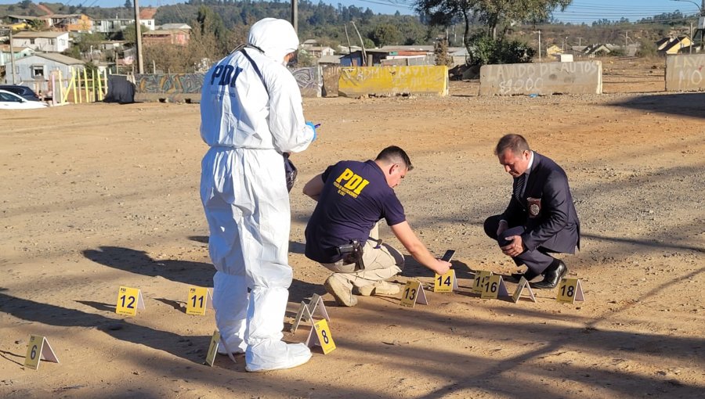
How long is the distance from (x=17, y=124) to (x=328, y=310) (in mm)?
22036

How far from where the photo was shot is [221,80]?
15.8 ft

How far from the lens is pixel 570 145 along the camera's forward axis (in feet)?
51.9

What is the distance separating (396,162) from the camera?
602 centimetres

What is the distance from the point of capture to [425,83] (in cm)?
3042

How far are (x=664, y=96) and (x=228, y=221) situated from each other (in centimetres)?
2157

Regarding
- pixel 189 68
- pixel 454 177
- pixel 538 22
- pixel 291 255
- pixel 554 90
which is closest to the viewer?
pixel 291 255

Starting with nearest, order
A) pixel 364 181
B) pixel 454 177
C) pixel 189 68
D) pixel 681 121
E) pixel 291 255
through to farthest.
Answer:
pixel 364 181 → pixel 291 255 → pixel 454 177 → pixel 681 121 → pixel 189 68

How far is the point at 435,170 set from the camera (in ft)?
44.1

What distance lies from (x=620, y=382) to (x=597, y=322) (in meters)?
1.25

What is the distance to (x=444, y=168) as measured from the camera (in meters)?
13.6

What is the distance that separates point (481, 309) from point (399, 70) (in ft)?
83.0

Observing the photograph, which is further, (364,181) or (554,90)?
(554,90)

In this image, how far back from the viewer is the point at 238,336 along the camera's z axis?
5.15 metres

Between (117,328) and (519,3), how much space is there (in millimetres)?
43986

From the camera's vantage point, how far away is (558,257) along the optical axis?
7.78 metres

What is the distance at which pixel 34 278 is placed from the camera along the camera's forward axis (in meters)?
7.46

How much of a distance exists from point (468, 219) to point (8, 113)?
26.5 metres

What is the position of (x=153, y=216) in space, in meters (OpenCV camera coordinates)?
(-2.60, 0.22, 10.32)

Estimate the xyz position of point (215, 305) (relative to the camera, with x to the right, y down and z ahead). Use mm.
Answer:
(-883, 682, 5074)

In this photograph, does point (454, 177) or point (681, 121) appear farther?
point (681, 121)

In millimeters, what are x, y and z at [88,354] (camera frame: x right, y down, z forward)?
(-1799, 1061, 5391)

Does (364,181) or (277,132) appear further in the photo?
(364,181)
